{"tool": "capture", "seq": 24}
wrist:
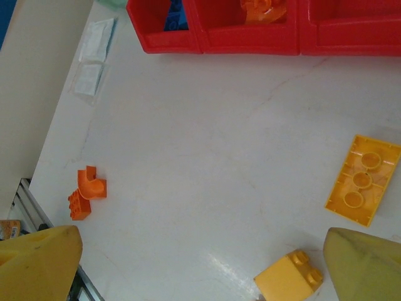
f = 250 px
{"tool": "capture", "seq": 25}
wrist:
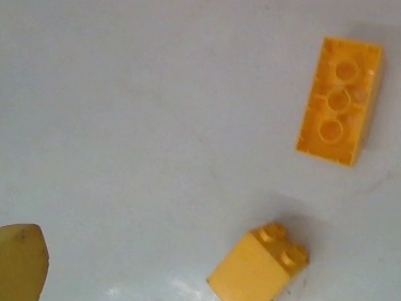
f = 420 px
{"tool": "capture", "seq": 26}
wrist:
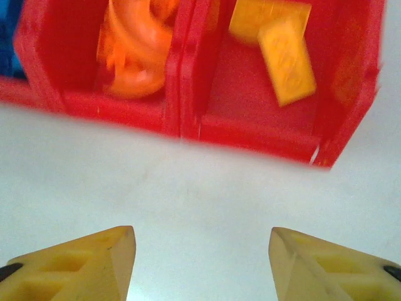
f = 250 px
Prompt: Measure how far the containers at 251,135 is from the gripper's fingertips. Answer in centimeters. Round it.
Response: 11

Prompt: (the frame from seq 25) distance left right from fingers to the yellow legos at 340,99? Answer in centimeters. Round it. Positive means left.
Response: -5

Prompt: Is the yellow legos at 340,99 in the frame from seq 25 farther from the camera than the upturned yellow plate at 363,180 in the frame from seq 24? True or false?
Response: True

